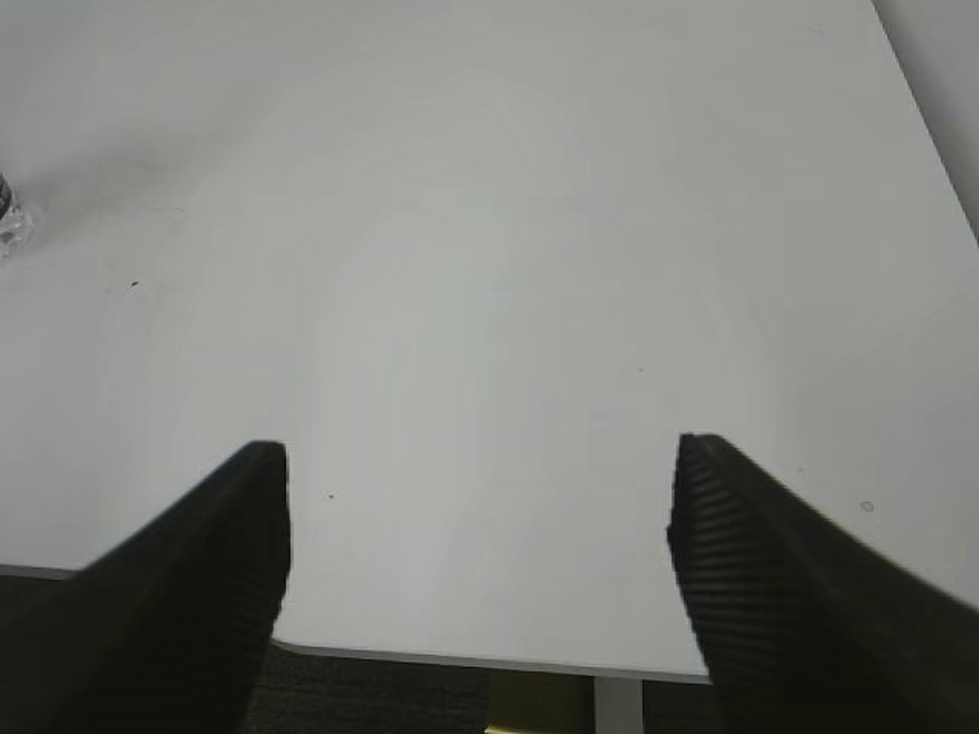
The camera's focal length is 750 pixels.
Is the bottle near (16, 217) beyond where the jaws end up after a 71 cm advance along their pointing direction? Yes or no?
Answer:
no
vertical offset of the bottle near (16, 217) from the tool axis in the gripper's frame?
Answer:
down by 4.2 cm
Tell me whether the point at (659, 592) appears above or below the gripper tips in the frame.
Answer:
below
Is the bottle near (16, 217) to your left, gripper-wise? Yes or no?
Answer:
yes
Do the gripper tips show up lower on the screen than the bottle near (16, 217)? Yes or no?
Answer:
yes
